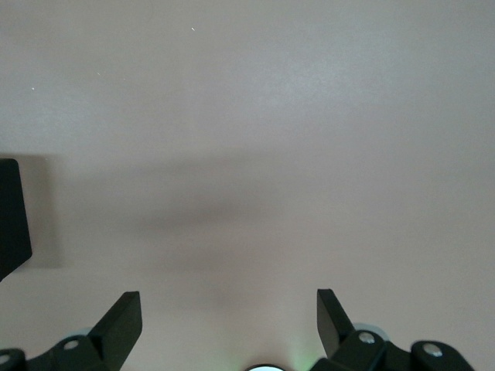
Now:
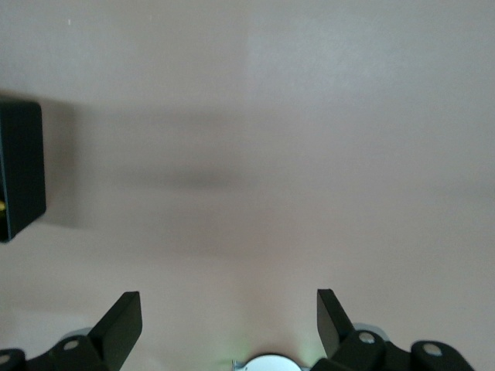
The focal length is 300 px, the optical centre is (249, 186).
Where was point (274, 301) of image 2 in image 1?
[253, 311]
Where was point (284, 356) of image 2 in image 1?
[274, 366]
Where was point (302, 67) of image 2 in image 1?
[232, 92]
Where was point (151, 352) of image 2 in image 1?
out of view
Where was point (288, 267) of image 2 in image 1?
[260, 275]
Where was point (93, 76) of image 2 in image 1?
[58, 130]
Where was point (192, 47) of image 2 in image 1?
[136, 92]
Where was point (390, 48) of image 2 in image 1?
[304, 63]
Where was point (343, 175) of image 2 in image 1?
[289, 181]
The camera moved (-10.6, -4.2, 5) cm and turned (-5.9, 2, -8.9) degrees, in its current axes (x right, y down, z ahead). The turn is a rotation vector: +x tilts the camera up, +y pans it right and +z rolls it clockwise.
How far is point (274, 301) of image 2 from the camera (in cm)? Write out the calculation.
Match in image 1: (253, 311)
Lens distortion: small
Without the rotation = (253, 311) rotated by (5.9, -2, 8.9) degrees = (226, 275)
Disparity in x = 226 - 274 = -48 px
Pixels from centre = 226 - 249 = -23 px
Depth = (focal length × move right - pixels from centre × move ahead) / disparity = (300 × (-10.6) - (-23) × 5) / (-48) = (-3180 - (-115)) / (-48) = -3065 / (-48) = 63.9 cm
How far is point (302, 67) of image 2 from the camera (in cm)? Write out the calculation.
Match in image 1: (232, 92)
Lens distortion: small
Without the rotation = (232, 92) rotated by (5.9, -2, 8.9) degrees = (238, 54)
Disparity in x = 238 - 302 = -64 px
Pixels from centre = 238 - 249 = -11 px
Depth = (focal length × move right - pixels from centre × move ahead) / disparity = (300 × (-10.6) - (-11) × 5) / (-64) = (-3180 - (-55)) / (-64) = -3125 / (-64) = 48.8 cm
